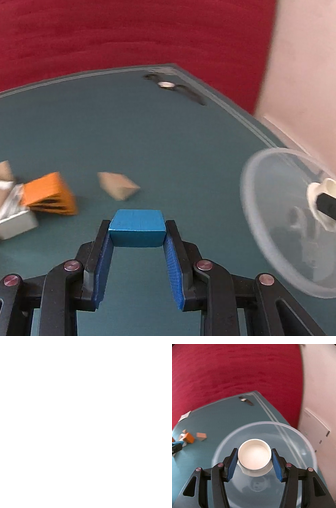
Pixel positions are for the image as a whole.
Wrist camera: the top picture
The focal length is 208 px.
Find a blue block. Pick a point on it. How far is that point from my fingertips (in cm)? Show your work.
Where the fingertips would meet: pixel (138, 225), depth ≈ 13.1 cm
Blue block: pixel (137, 227), depth ≈ 10.4 cm
Forward = object depth - fingertip depth = 10.4 - 13.1 = -2.7 cm
Right of the fingertips ≈ -0.1 cm
Down from the fingertips ≈ -0.6 cm
Total distance = √(forward² + right² + down²) = √((-2.7)² + (-0.1)² + (-0.6)²) = 2.8 cm
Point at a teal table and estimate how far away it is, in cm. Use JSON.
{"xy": [105, 137], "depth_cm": 29.6}
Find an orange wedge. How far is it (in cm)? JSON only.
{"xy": [50, 193], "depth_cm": 17.1}
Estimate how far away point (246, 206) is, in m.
0.178
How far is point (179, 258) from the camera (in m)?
0.079
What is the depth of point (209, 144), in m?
0.294
